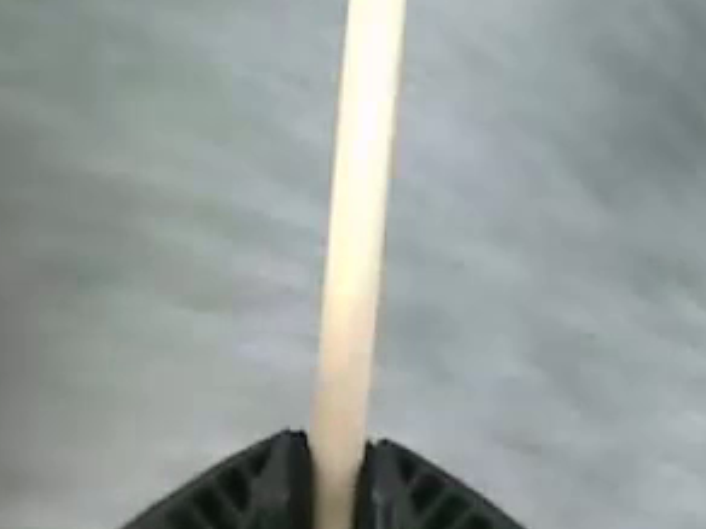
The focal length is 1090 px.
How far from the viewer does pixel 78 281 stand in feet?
0.78

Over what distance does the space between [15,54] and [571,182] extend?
0.402 ft

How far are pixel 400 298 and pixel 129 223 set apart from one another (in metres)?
0.06

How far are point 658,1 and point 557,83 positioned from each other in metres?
0.03

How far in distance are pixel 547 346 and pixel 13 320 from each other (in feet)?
0.38

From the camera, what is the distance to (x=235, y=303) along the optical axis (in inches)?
9.16

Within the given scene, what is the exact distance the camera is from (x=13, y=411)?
0.798 feet

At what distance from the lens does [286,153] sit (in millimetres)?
230

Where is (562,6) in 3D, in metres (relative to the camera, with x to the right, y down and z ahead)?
(0.042, -0.052, 0.220)

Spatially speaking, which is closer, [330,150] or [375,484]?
[375,484]

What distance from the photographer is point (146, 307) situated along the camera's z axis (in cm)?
23.6

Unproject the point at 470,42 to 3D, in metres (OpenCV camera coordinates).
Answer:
(0.024, -0.045, 0.223)

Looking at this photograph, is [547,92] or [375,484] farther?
[547,92]

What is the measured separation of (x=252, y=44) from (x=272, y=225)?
38 mm

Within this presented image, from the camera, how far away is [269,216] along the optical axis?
0.23m

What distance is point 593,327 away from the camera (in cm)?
22.3

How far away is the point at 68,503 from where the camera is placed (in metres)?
0.24

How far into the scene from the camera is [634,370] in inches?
8.74

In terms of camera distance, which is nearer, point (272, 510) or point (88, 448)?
point (272, 510)

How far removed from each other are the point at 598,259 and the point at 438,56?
53mm

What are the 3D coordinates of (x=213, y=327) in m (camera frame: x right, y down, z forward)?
(-0.030, 0.013, 0.234)
